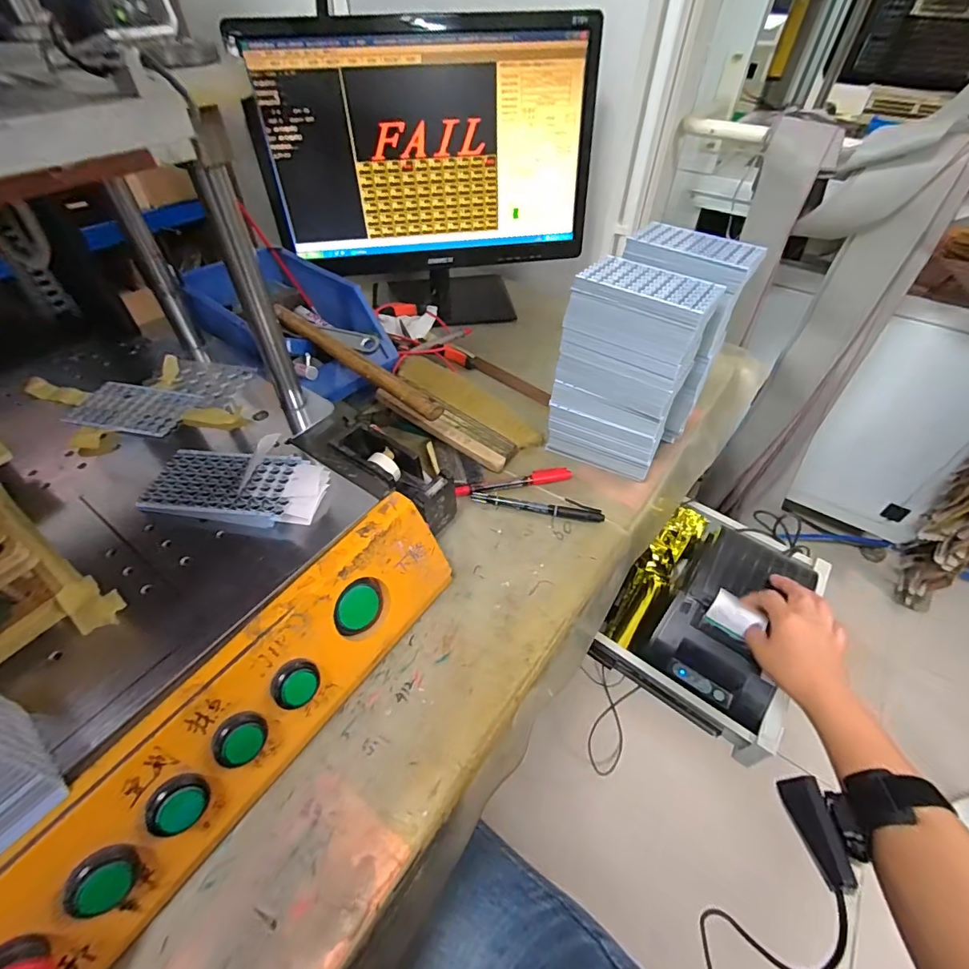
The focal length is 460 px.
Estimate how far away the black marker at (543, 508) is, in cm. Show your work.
Edges: (468, 497), (604, 516)
Real size across the line of sight ≈ 14.6 cm
Size in pixels = √((604 − 468)² + (516 − 497)²) = 137 px
Distance from the camera = focal length × real size / size in pixels = 460 × 14.6 / 137 = 49.0 cm
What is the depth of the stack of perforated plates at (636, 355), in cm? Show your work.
Edges: (660, 269), (605, 470)
Real size across the line of sight ≈ 21.3 cm
Size in pixels = √((660 − 605)² + (470 − 269)²) = 208 px
Distance from the camera = focal length × real size / size in pixels = 460 × 21.3 / 208 = 47.1 cm
